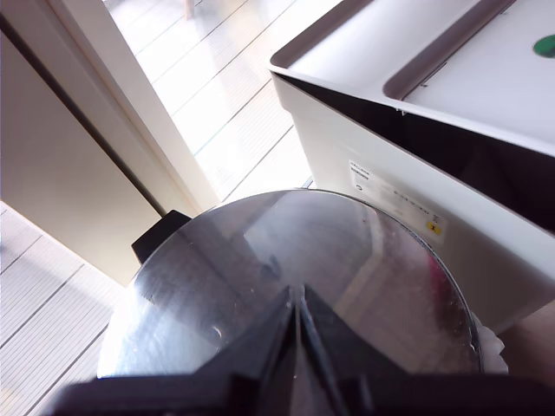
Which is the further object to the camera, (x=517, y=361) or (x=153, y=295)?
(x=517, y=361)

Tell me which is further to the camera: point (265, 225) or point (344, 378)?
point (265, 225)

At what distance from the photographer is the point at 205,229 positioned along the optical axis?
36.0 centimetres

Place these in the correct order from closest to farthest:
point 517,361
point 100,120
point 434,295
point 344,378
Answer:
1. point 344,378
2. point 434,295
3. point 100,120
4. point 517,361

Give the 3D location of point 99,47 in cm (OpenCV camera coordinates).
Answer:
(-18.5, -16.7, 38.9)

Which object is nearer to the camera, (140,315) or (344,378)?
(344,378)

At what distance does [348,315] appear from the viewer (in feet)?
0.962

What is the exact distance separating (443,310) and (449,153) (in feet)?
0.454

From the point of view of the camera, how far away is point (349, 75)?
40.4cm

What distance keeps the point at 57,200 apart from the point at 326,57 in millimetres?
315

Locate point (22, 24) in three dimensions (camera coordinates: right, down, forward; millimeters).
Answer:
(-207, -150, 306)

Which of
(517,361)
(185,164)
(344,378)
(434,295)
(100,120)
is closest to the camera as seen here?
(344,378)

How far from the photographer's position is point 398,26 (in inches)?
16.86

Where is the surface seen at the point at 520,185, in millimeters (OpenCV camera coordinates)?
(184, -24, 312)

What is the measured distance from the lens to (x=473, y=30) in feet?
1.328

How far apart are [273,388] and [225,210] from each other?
288 mm

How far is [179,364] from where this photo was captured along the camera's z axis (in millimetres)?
300

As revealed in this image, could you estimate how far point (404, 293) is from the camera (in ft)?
0.965

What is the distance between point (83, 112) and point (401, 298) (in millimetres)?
336

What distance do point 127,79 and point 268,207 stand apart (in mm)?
227

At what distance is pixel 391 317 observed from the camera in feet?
0.942

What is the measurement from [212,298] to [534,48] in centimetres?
38.1

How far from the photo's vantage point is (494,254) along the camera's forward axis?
0.359 m
